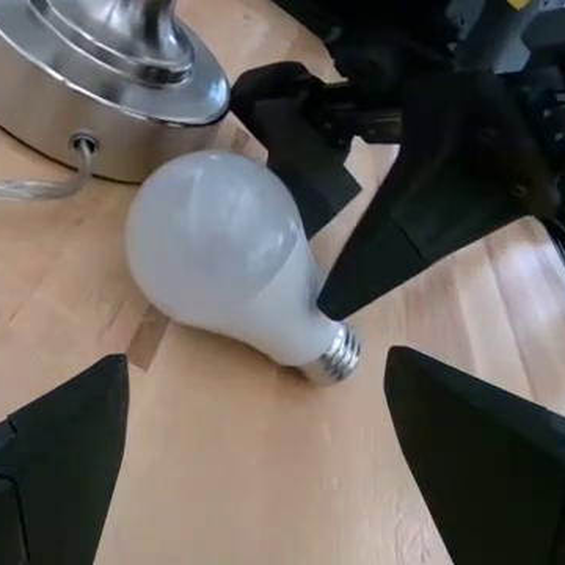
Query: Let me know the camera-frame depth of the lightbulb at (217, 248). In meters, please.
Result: 0.153 m.
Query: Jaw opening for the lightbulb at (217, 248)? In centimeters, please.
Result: 5.1 cm.
